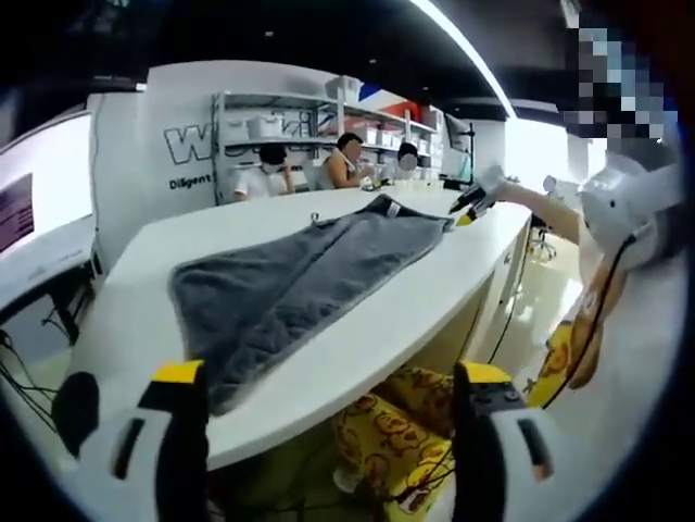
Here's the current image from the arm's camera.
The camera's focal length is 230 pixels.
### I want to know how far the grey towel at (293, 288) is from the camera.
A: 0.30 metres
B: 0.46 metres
A

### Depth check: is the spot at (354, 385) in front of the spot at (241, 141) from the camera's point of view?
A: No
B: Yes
B

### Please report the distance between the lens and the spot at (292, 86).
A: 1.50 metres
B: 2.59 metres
B

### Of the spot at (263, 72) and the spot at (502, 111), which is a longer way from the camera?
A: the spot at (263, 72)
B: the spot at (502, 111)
B

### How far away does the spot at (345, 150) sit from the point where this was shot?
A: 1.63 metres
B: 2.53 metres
B

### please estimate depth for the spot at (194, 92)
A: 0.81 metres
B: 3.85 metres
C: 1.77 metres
C

